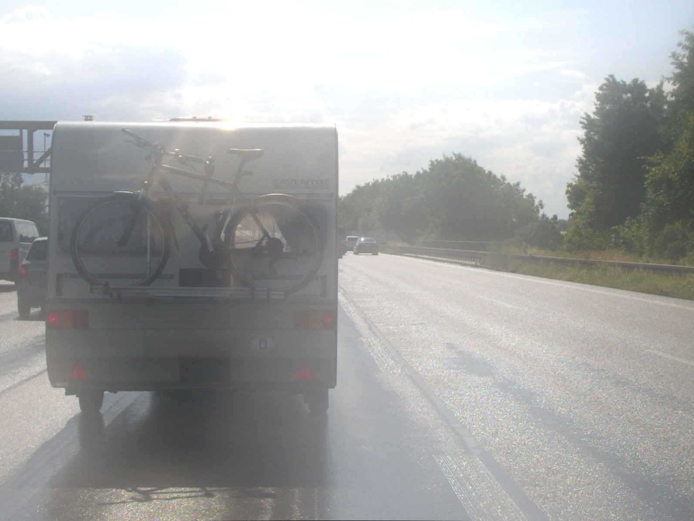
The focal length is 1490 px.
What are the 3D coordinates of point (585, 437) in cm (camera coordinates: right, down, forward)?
(181, 133, 1130)

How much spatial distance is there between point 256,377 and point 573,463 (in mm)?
2355

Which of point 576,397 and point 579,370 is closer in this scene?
point 576,397

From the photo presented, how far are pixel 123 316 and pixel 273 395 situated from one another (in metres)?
1.37

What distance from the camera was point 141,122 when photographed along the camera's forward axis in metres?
11.0

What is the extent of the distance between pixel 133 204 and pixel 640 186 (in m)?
58.0

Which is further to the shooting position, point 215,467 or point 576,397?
point 576,397

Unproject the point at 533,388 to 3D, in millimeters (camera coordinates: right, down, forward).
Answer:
(1882, 1284, 15012)

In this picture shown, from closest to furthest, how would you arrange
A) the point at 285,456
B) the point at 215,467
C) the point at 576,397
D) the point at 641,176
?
1. the point at 215,467
2. the point at 285,456
3. the point at 576,397
4. the point at 641,176

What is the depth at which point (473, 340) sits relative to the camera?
21330 mm

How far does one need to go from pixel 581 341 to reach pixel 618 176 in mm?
46630

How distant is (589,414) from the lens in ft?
42.1

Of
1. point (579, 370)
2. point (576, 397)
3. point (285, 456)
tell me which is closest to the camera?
point (285, 456)

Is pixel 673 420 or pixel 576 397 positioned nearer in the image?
pixel 673 420

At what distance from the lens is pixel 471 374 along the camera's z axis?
16481 mm

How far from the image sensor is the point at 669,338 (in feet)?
72.7

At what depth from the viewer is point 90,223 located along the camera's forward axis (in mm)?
10353

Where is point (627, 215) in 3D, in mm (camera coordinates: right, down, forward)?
(12466, -2003, 66083)

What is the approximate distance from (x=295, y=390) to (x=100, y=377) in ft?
4.64

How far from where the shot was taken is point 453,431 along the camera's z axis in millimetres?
11895

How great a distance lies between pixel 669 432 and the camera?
11784mm

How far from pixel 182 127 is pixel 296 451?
2.51 meters

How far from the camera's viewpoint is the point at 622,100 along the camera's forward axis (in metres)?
67.3
